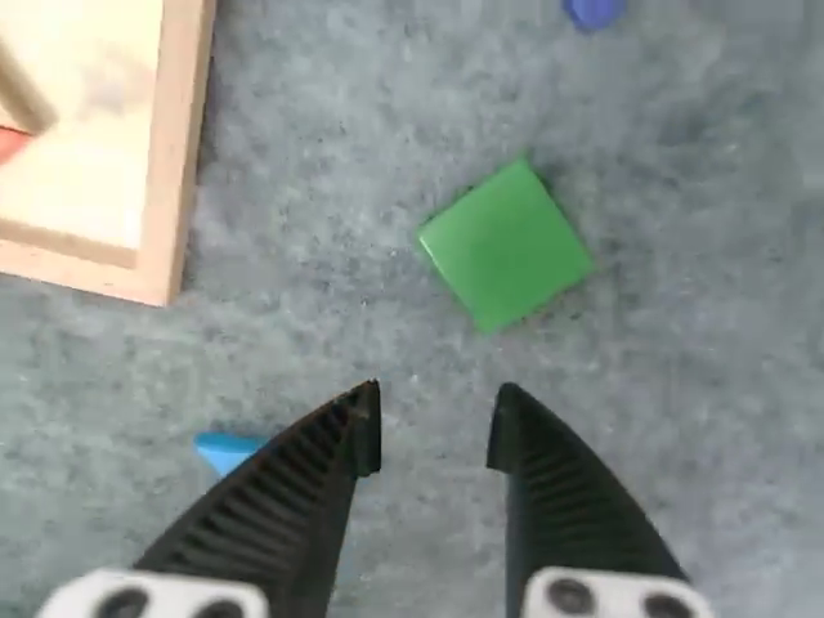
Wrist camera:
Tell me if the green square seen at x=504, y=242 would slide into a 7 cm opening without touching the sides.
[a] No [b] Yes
b
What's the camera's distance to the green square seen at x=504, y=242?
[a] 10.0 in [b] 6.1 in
b
